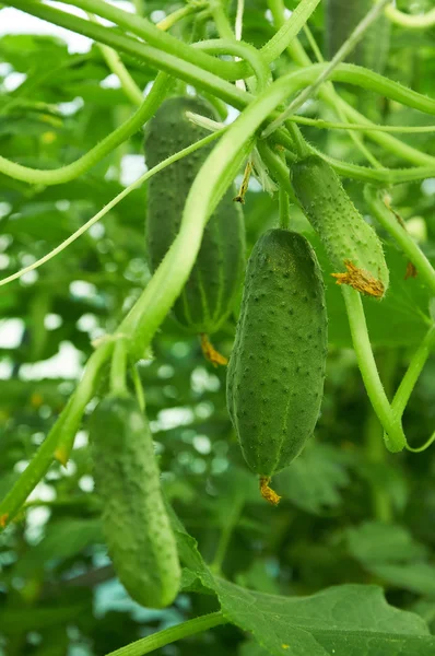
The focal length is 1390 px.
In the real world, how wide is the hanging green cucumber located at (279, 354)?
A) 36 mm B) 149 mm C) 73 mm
A
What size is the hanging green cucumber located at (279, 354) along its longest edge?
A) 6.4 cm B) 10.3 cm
B
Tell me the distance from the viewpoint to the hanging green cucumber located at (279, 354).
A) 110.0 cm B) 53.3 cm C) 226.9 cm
B
